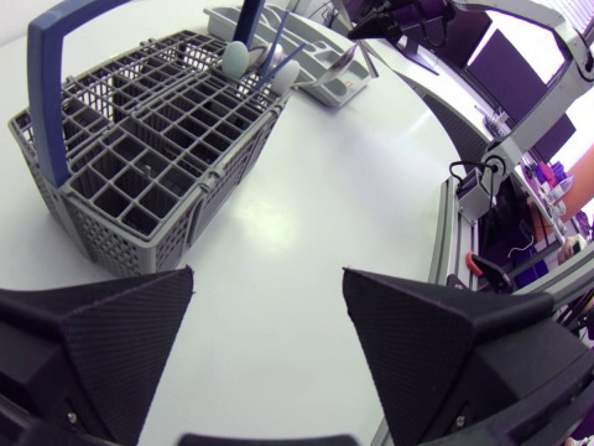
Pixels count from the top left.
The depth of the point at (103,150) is 130 mm.
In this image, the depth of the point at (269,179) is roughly 340 mm.
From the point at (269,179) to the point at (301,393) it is 244 mm.
